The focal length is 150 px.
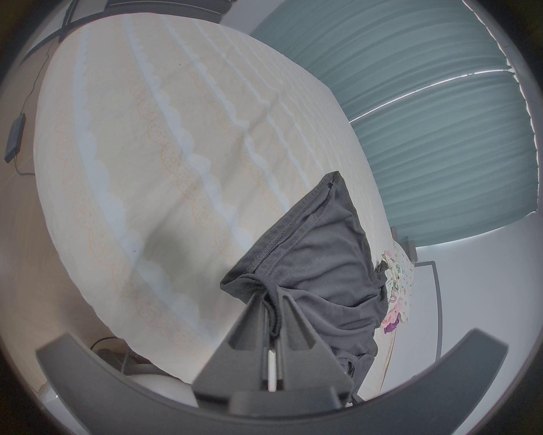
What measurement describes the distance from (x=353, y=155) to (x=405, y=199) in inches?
49.97

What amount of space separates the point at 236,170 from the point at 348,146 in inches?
25.07

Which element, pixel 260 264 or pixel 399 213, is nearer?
pixel 260 264

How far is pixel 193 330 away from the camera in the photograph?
86mm

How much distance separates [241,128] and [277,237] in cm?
13.6

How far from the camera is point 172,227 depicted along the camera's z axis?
9.5cm

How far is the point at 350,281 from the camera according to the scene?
267 millimetres

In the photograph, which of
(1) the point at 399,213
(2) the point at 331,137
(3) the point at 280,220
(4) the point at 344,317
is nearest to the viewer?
(3) the point at 280,220

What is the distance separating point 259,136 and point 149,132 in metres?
0.13

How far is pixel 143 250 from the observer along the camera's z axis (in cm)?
7.9

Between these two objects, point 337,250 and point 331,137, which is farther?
point 331,137

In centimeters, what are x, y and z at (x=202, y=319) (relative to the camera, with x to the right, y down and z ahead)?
(-5.2, 7.7, 9.3)

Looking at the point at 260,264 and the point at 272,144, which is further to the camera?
the point at 272,144

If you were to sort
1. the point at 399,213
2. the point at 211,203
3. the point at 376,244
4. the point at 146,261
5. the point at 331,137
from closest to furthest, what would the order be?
the point at 146,261 → the point at 211,203 → the point at 331,137 → the point at 376,244 → the point at 399,213

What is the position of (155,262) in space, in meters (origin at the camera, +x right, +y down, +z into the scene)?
(-0.078, 0.030, 0.082)

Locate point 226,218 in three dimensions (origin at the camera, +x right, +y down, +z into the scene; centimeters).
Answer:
(-3.9, 0.1, 12.8)

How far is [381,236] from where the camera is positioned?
2.296 feet

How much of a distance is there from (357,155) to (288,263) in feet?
2.60

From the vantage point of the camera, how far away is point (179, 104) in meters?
0.11

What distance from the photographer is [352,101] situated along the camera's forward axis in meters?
1.06

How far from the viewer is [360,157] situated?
30.07 inches

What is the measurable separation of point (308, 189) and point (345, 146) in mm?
448

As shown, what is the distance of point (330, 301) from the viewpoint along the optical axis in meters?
0.21
